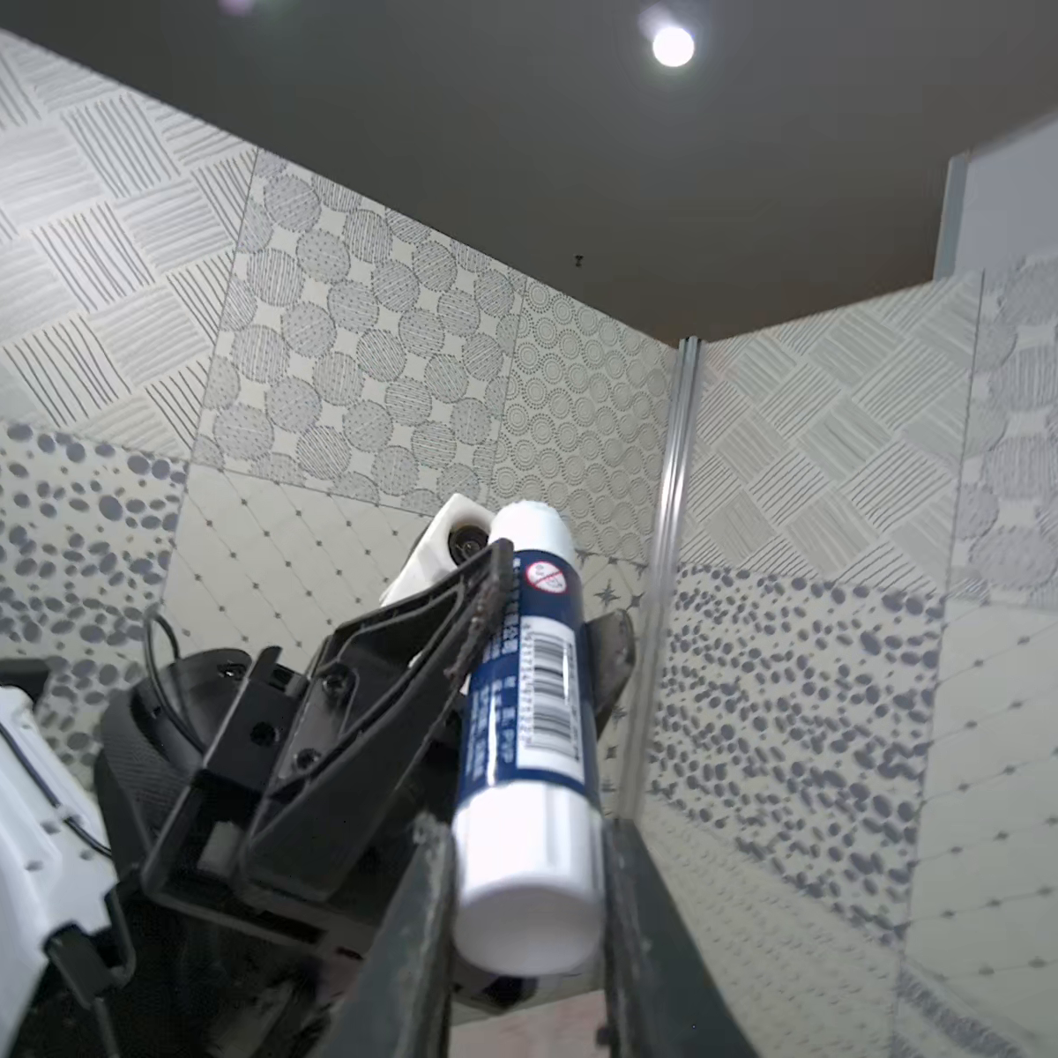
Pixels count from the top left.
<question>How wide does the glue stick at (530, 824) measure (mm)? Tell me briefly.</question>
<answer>A gripper closing on the glue stick at (530, 824) needs an opening of about 22mm.</answer>
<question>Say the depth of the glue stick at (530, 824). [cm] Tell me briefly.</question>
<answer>The glue stick at (530, 824) has a depth from the camera of 8.3cm.</answer>
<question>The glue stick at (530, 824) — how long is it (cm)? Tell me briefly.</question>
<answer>Along its longest axis, the glue stick at (530, 824) measures 8.9cm.</answer>
